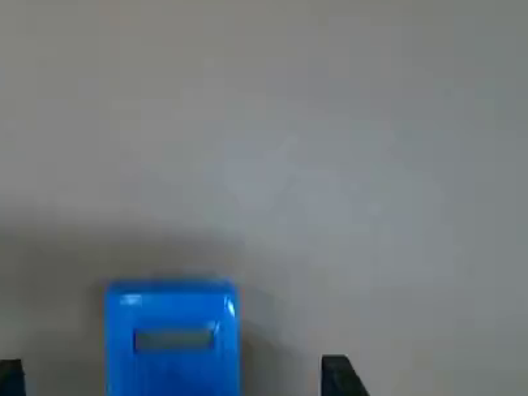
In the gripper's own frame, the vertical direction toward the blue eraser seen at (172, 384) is down.
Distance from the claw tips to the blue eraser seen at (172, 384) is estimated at 38 mm.
